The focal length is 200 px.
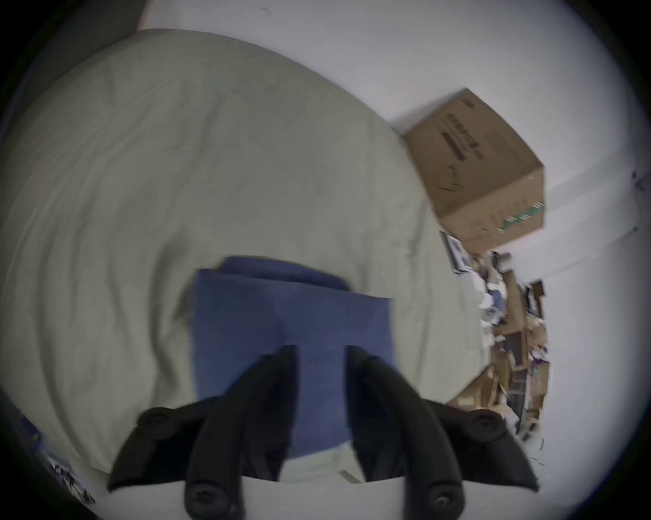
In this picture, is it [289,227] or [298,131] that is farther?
[298,131]

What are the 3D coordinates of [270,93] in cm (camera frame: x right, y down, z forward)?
(-12.7, -39.1, 34.1)

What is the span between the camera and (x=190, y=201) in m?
0.18

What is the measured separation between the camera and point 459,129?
628mm

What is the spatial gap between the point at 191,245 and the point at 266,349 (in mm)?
127

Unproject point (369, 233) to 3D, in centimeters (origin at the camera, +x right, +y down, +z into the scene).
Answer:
(7.9, -4.9, 35.2)

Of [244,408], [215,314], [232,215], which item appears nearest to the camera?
[244,408]

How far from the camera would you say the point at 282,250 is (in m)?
0.23

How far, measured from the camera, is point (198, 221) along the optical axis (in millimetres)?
182

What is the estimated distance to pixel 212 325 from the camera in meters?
0.14

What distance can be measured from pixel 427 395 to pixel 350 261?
0.34 meters

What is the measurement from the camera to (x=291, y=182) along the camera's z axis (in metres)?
0.28

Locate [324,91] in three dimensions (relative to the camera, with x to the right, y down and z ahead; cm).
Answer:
(-0.1, -59.2, 52.7)

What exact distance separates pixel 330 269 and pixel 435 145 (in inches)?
35.19

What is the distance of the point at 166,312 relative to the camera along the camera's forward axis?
0.445ft

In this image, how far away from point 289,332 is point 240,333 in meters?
0.04

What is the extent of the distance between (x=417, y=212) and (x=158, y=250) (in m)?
0.61

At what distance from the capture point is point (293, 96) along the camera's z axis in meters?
0.39

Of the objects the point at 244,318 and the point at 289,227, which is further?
the point at 289,227

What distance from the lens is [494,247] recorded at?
0.82 m

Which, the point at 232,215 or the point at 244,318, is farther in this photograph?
the point at 232,215

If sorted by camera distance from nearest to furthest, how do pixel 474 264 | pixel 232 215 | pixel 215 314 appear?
pixel 215 314, pixel 232 215, pixel 474 264

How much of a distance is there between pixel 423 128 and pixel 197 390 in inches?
48.54
